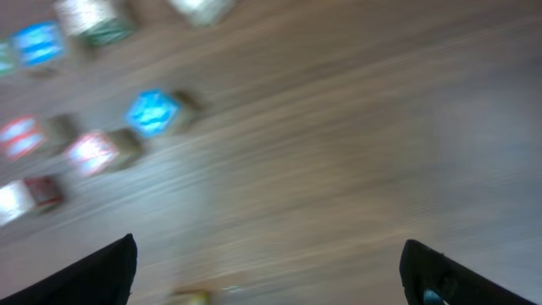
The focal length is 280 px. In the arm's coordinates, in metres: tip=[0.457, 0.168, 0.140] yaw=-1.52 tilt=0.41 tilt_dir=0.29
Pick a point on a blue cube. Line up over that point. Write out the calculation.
Blue cube: pixel (38, 43)
Where the gripper would land: (286, 186)
Gap right in the picture ~ -0.214 m
Gap up in the picture ~ 0.124 m
Picture right, in the arm's axes = (cos(yaw), sin(yaw)) = (cos(-1.52), sin(-1.52)) = (0.051, -0.999)
Picture up, in the arm's axes = (-sin(yaw), cos(yaw)) = (0.999, 0.051)
Move = gap right * picture right + gap up * picture up = -0.214 * (0.051, -0.999) + 0.124 * (0.999, 0.051) = (0.113, 0.220) m
Goal = tip + move = (0.457, 0.168) + (0.113, 0.220) = (0.570, 0.388) m
Length of the move = sqrt(0.113**2 + 0.220**2) = 0.247 m
Lined up already (within 0.02 m)? 0.247 >= 0.02, so no
